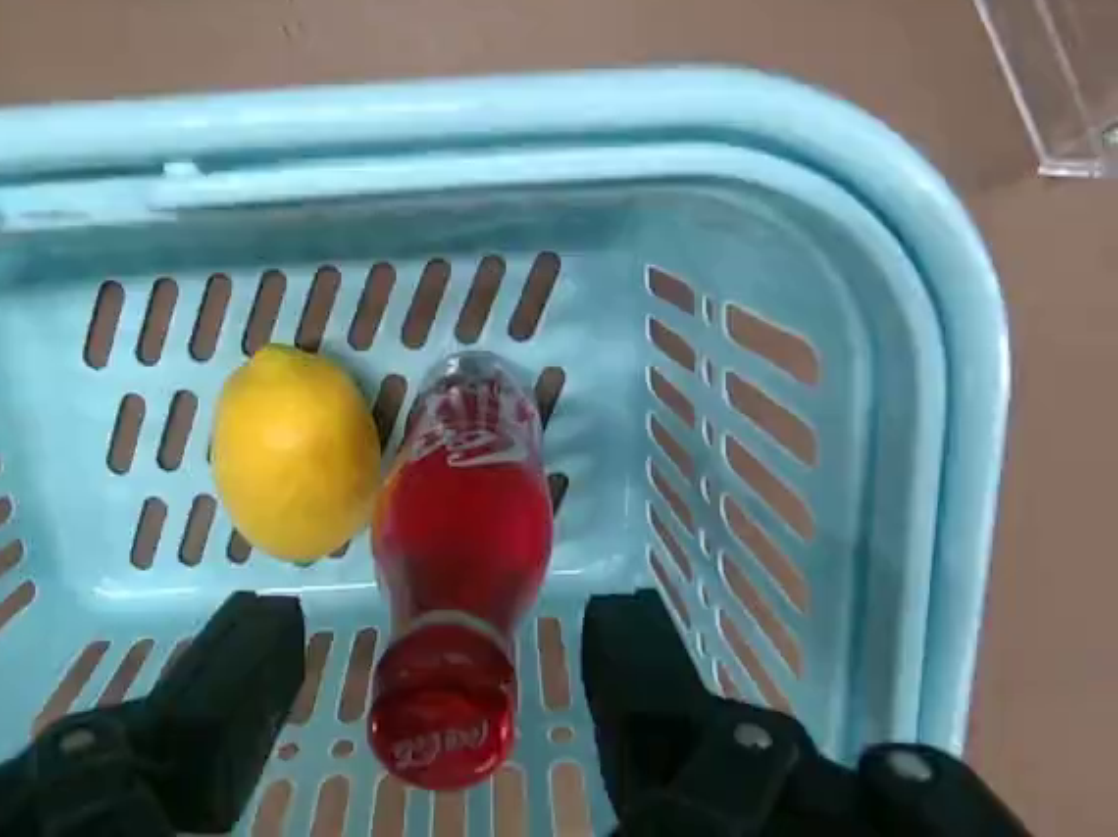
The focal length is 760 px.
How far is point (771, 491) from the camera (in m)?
0.194
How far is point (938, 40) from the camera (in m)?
0.279
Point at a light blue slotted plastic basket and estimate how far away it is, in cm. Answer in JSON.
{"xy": [883, 347], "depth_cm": 13.8}
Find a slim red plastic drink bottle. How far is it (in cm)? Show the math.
Pixel: (457, 553)
Edges: (375, 558), (539, 585)
Apparent span = √((539 − 375)² + (585 − 558)²) = 166 px
True span ≈ 4.3 cm
Distance from the camera = focal length × true span / apparent span = 760 × 4.3 / 166 = 19.7 cm
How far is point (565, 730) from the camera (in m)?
0.266
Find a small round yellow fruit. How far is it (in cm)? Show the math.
Pixel: (295, 451)
Edges: (266, 554), (323, 356)
Apparent span = √((323 − 266)² + (554 − 356)²) = 206 px
True span ≈ 7.6 cm
Distance from the camera = focal length × true span / apparent span = 760 × 7.6 / 206 = 28.0 cm
